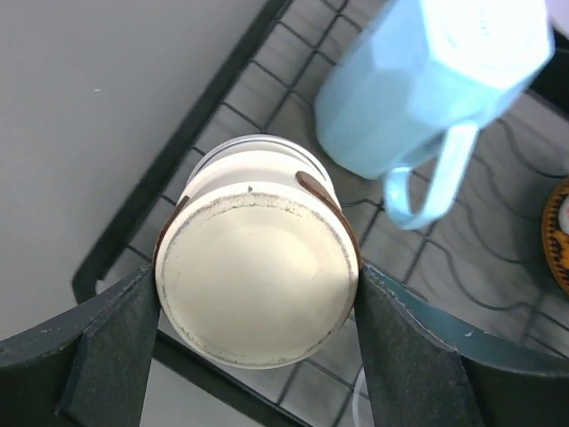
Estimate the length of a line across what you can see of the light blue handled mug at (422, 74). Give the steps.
Real size ≈ 7.3 cm
Edges: (362, 34), (491, 121)
Size in pixels = sqrt((491 - 362)^2 + (121 - 34)^2) = 156 px
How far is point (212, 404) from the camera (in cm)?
25.2
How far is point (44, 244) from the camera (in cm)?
25.1
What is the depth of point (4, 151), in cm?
25.6
